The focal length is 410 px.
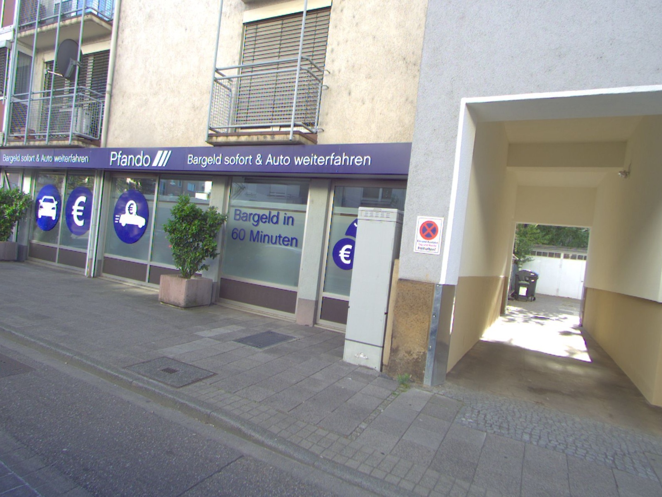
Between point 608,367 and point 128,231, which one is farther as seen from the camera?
point 128,231

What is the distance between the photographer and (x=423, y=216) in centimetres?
469

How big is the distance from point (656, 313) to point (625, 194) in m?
3.58

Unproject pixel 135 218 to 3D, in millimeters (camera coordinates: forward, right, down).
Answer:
(9146, -4431, -656)

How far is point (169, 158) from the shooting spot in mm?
7905

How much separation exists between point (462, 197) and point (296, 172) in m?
2.87

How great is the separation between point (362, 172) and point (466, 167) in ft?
5.79

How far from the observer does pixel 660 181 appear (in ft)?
18.6

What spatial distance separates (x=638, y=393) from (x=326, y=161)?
529 centimetres

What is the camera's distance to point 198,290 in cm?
725

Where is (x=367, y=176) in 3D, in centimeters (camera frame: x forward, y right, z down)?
(630, 55, -106)

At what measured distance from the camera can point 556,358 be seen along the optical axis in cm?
712

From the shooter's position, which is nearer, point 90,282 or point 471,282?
point 471,282

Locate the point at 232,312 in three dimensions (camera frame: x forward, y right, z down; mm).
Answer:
(7378, -1802, 1128)

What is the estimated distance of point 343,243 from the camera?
6781mm

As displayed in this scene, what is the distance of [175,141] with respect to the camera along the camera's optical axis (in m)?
8.55

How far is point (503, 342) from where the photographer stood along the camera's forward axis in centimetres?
809

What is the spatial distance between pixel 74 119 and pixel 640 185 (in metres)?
11.5

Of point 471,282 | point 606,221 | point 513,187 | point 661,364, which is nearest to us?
point 661,364

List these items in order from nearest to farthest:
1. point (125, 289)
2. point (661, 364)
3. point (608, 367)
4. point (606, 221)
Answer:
point (661, 364), point (608, 367), point (125, 289), point (606, 221)

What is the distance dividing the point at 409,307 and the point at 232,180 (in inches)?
186

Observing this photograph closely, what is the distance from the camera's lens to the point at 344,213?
6.83 metres
